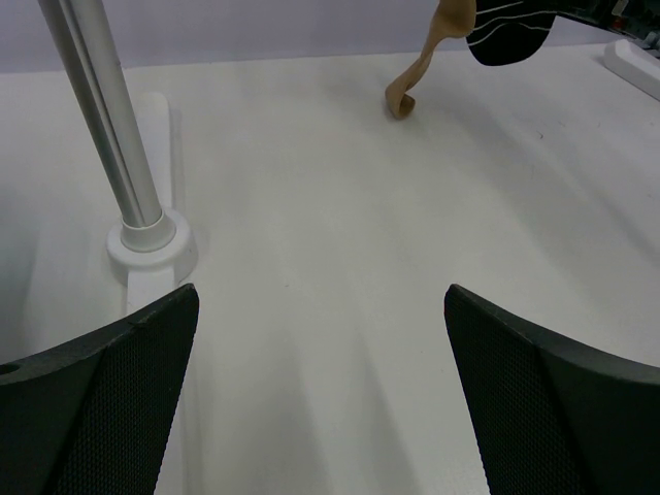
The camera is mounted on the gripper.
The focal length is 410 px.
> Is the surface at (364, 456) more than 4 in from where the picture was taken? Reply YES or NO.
YES
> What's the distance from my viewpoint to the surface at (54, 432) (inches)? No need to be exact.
Approximately 3 in
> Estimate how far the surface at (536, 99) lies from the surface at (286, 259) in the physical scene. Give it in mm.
Approximately 381 mm
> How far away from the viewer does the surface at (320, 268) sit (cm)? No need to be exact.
Approximately 30 cm
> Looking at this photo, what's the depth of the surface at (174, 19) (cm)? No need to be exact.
Approximately 47 cm
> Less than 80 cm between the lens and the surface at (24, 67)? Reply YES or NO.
YES
